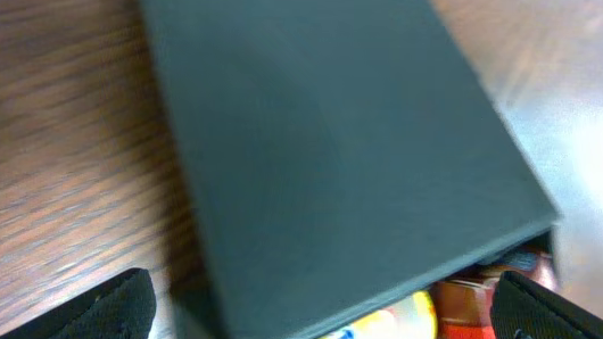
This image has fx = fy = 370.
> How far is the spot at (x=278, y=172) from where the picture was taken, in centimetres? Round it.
About 13cm.
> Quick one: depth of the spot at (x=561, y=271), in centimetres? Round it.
Maybe 39cm.
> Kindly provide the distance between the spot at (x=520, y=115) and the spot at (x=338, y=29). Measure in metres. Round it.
Roughly 0.24m in a straight line.
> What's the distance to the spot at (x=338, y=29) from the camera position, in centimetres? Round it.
Maybe 19cm.
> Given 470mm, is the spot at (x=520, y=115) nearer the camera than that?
yes
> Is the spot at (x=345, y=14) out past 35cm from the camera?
no
